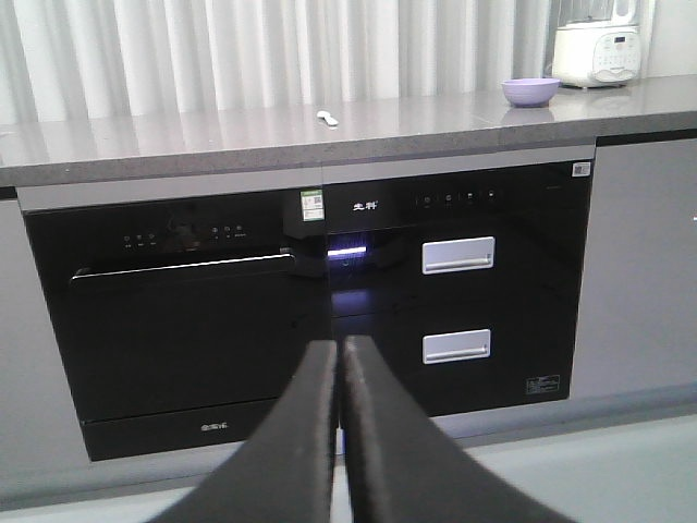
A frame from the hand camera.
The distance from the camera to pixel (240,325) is 120.2 cm.
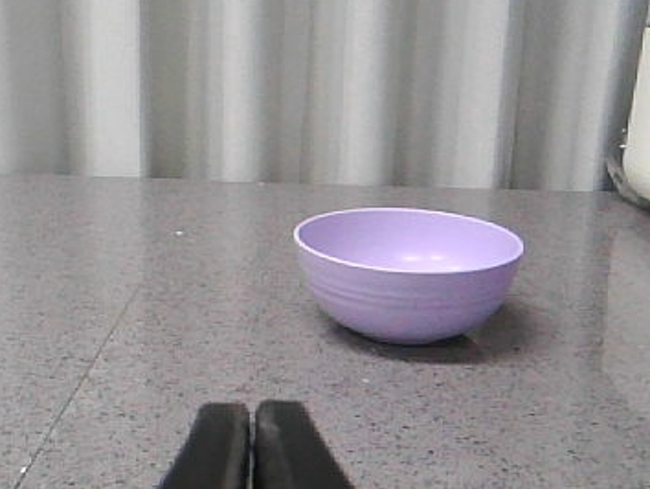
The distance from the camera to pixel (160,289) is 62.1 cm.
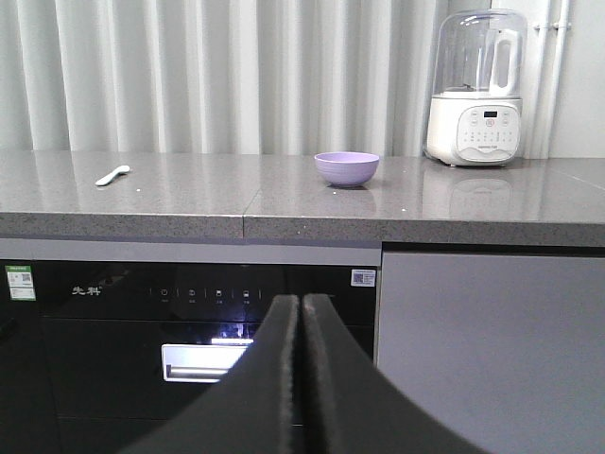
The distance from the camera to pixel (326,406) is 7.2 cm.
